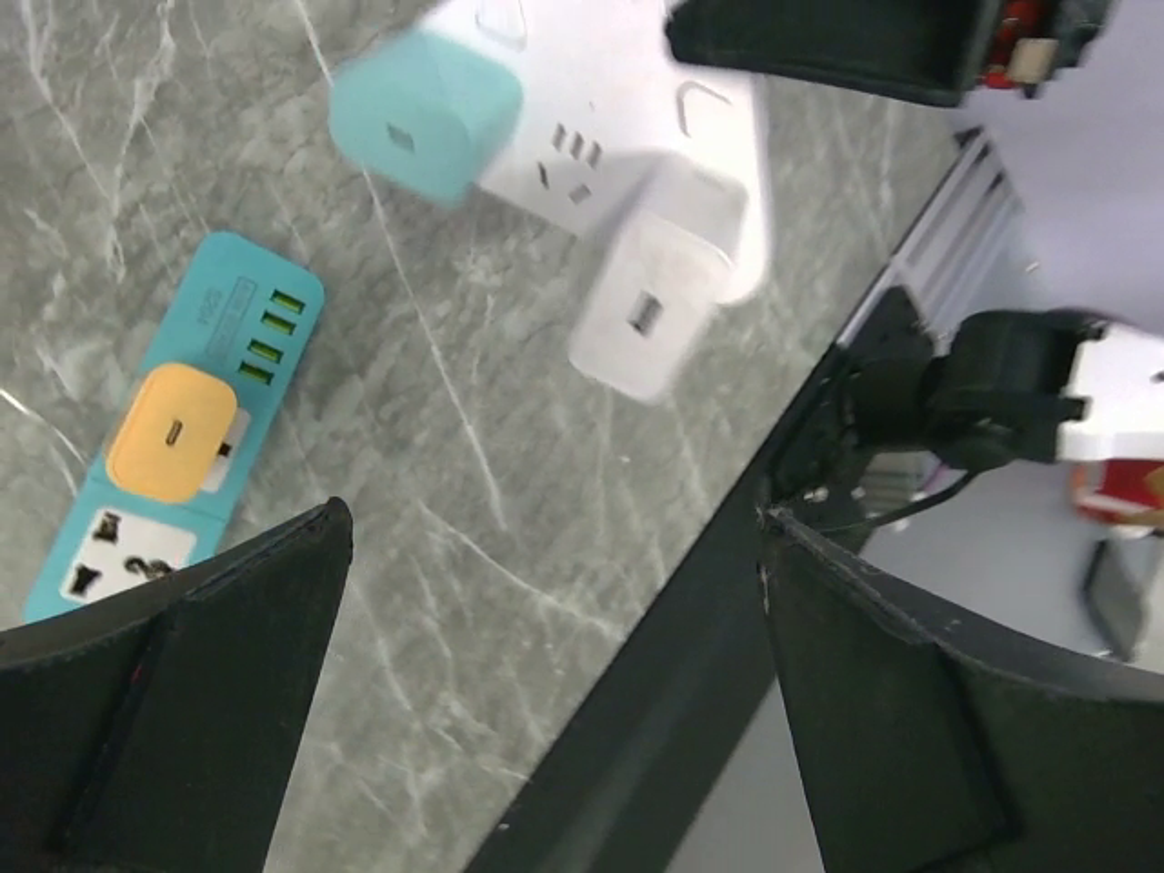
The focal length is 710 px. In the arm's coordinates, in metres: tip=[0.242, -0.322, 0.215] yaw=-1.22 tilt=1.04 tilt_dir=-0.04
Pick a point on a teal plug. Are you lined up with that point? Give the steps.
Teal plug: pixel (426, 110)
Where the gripper would land if lowered straight down: (325, 495)
Offset right in the image ≈ -0.012 m (as if seen from straight overhead; perspective puts the point's pixel right of the landing spot)
Offset up in the image ≈ 0.106 m
Image right, in the arm's axes = (cos(yaw), sin(yaw)) = (cos(-1.22), sin(-1.22)) = (0.344, -0.939)
Image up, in the arm's axes = (-sin(yaw), cos(yaw)) = (0.939, 0.344)
Move = offset right × image right + offset up × image up = -0.012 × (0.344, -0.939) + 0.106 × (0.939, 0.344) = (0.095, 0.048) m
New position = tip + move = (0.242, -0.322) + (0.095, 0.048) = (0.337, -0.274) m
Length of the move = √(0.095² + 0.048²) = 0.106 m
Lined up (within 0.02 m)? 0.106 ≥ 0.02, so no
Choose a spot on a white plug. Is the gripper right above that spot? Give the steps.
White plug: pixel (668, 264)
Where the gripper would land if lowered straight down: (325, 495)
Offset right in the image ≈ 0.041 m
Offset up in the image ≈ 0.065 m
Image right, in the arm's axes = (cos(yaw), sin(yaw)) = (cos(-1.22), sin(-1.22)) = (0.344, -0.939)
Image up, in the arm's axes = (-sin(yaw), cos(yaw)) = (0.939, 0.344)
Move = offset right × image right + offset up × image up = 0.041 × (0.344, -0.939) + 0.065 × (0.939, 0.344) = (0.075, -0.016) m
New position = tip + move = (0.242, -0.322) + (0.075, -0.016) = (0.317, -0.338) m
Length of the move = √(0.075² + (-0.016)²) = 0.077 m
Lined up (within 0.02 m)? 0.077 ≥ 0.02, so no
